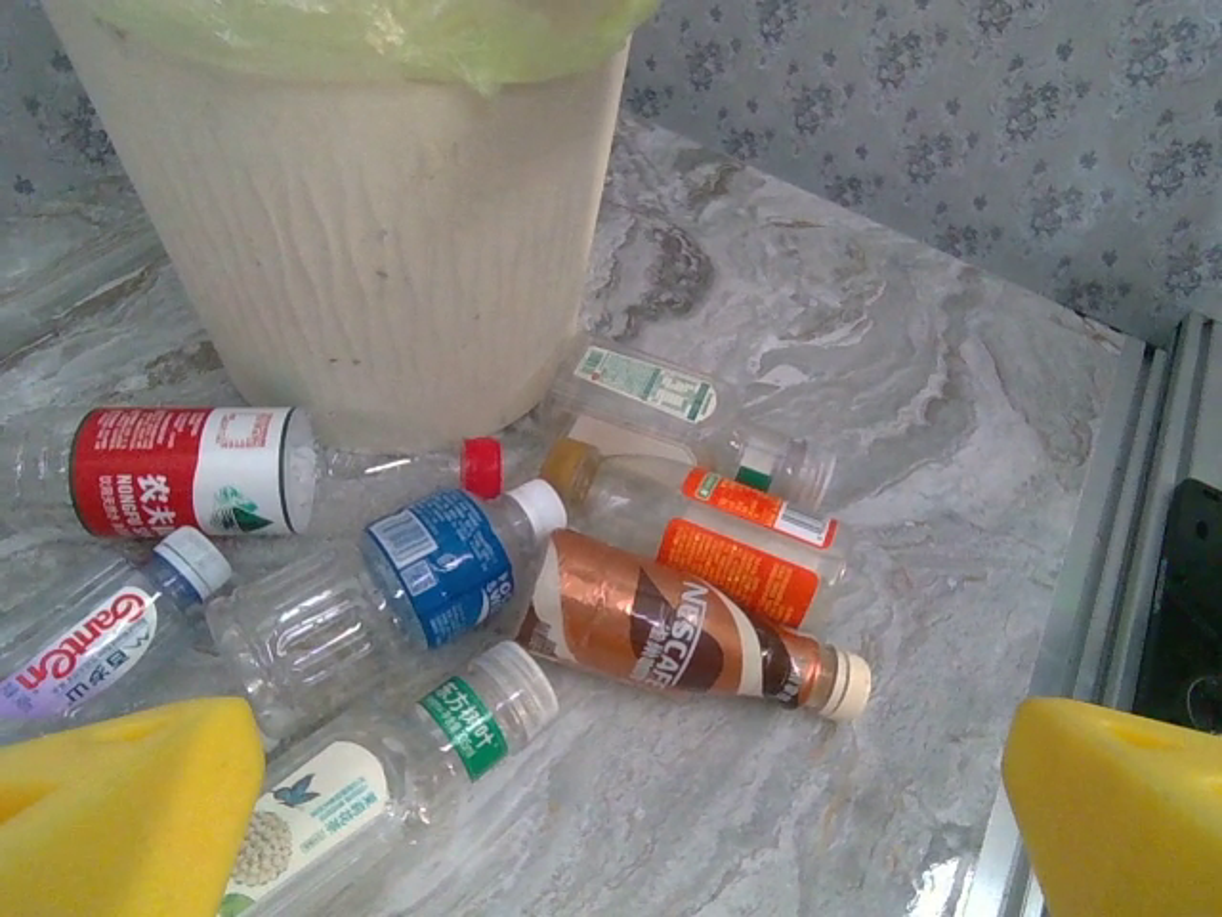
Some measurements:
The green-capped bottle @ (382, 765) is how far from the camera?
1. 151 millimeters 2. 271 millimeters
2.
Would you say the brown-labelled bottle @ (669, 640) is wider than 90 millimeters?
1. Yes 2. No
2.
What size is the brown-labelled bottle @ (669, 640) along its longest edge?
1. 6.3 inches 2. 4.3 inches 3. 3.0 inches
1.
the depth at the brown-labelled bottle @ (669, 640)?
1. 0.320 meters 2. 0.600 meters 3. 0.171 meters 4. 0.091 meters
1.
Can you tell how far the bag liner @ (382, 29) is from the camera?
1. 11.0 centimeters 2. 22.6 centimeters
2.
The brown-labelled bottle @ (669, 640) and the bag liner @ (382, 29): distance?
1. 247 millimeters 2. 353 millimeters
1.
